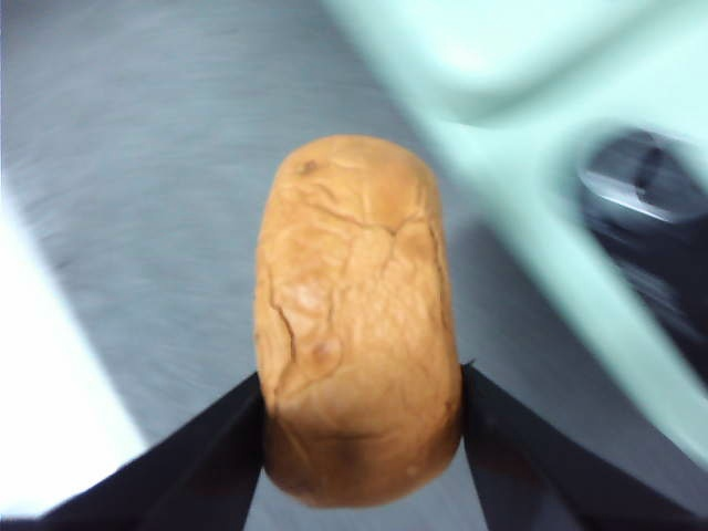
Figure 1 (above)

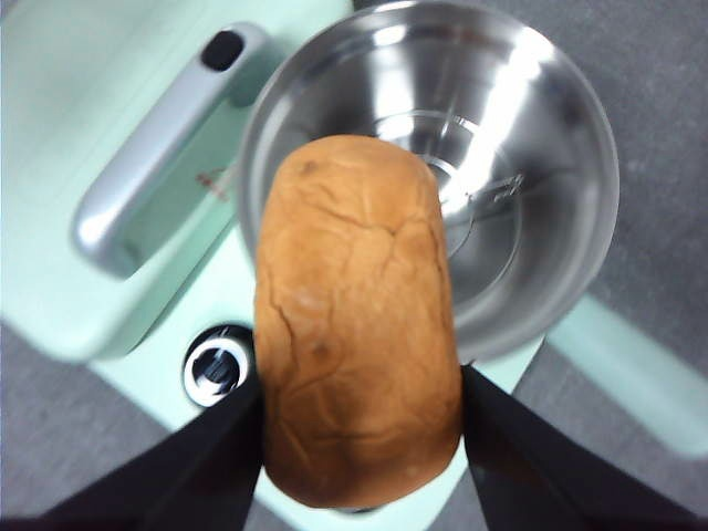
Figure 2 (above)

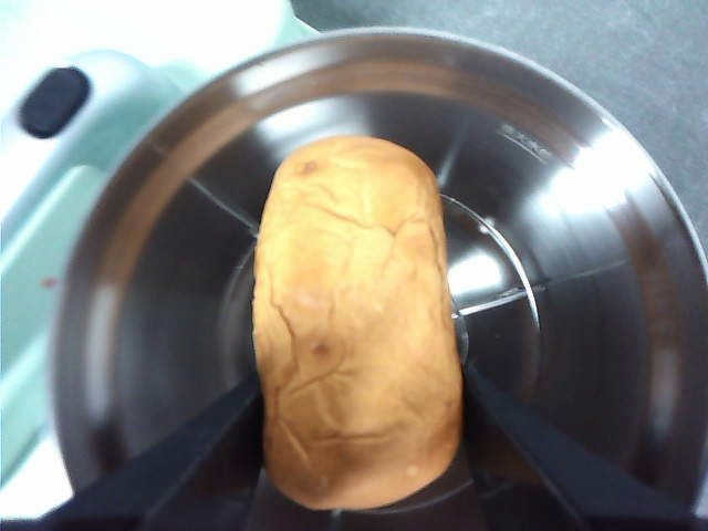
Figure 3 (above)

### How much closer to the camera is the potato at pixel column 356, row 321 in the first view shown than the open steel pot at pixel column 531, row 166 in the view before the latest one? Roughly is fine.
14 cm

